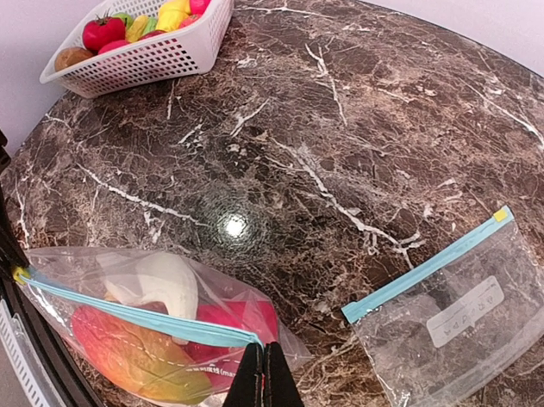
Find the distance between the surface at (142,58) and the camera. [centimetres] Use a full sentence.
In this image, the depth of the surface at (142,58) is roughly 35.4 centimetres.
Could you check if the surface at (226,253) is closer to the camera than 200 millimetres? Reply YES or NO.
NO
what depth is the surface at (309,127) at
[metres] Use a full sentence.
The surface at (309,127) has a depth from the camera of 0.330 metres.
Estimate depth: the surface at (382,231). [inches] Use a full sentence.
The camera is separated from the surface at (382,231) by 10.4 inches.
